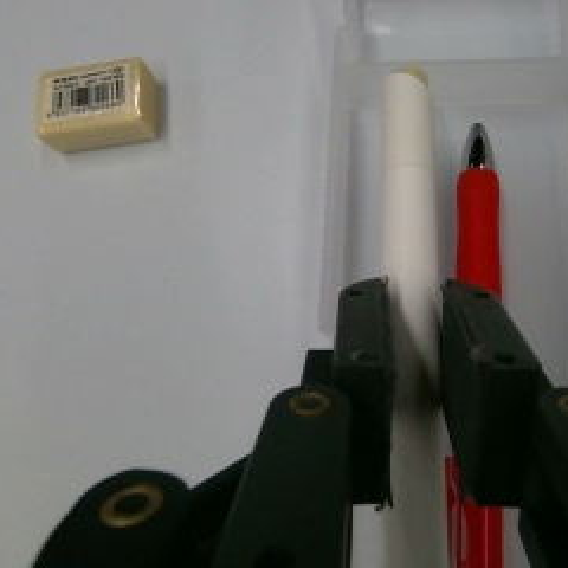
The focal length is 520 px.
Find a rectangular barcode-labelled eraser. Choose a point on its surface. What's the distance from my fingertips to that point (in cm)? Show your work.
Where the fingertips would meet: pixel (402, 313), depth ≈ 11.2 cm
Rectangular barcode-labelled eraser: pixel (98, 100), depth ≈ 15.3 cm
Forward = object depth - fingertip depth = 15.3 - 11.2 = 4.1 cm
Right of the fingertips ≈ -8.8 cm
Down from the fingertips ≈ -6.1 cm
Distance = √(forward² + right² + down²) = √(4.1² + (-8.8)² + (-6.1)²) = 11.5 cm
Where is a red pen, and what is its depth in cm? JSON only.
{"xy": [474, 524], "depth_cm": 10.9}
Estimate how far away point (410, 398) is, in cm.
8.6
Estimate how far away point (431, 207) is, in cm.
9.9
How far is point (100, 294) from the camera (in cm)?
15.1
